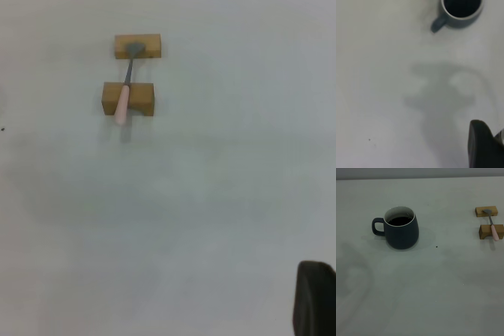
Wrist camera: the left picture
Who's closer to the camera, the surface at (x=209, y=102) or the surface at (x=291, y=304)?
A) the surface at (x=291, y=304)
B) the surface at (x=209, y=102)

A

State how much farther from the camera the surface at (x=277, y=101) is than the surface at (x=320, y=257).
A) 18 centimetres
B) 10 centimetres

B

Guess how far the spoon located at (x=124, y=97) is from the lens.
A) 98 centimetres
B) 54 centimetres
C) 180 centimetres
D) 29 centimetres

B

From this vantage point, how far off is the surface at (x=210, y=183)?
A) 52 centimetres
B) 76 centimetres

A

Depth of the surface at (x=253, y=277) from the viewer?
A) 435 centimetres
B) 47 centimetres
C) 98 centimetres
D) 207 centimetres

B

Say the depth of the surface at (x=258, y=19).
A) 36 centimetres
B) 64 centimetres
C) 20 centimetres

B

